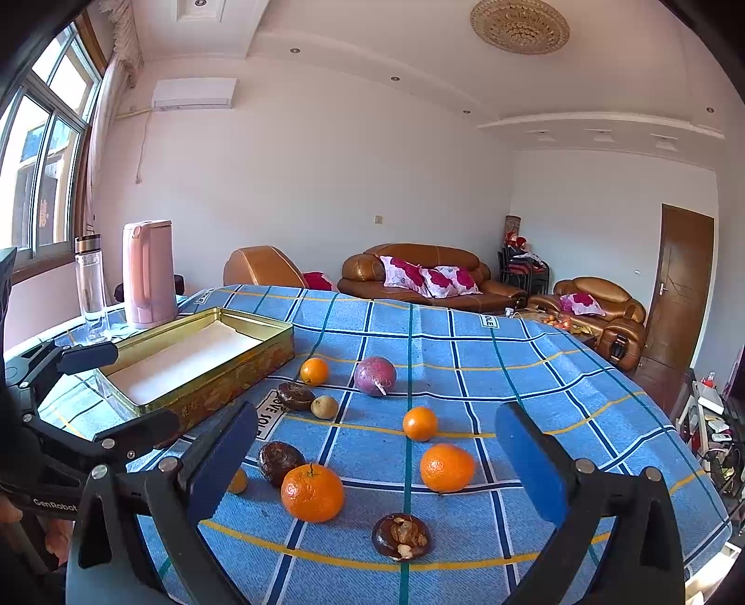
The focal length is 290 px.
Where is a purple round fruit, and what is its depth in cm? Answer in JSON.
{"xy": [375, 376], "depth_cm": 33.1}
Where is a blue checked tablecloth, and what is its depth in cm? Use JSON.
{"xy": [536, 382], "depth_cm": 36.7}
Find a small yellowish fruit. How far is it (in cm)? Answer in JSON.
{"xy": [325, 406], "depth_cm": 29.0}
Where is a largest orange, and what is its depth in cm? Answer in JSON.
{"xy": [312, 492], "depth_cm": 16.4}
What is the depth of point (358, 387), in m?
0.344
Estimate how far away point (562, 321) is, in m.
1.744
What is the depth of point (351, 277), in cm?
277.6
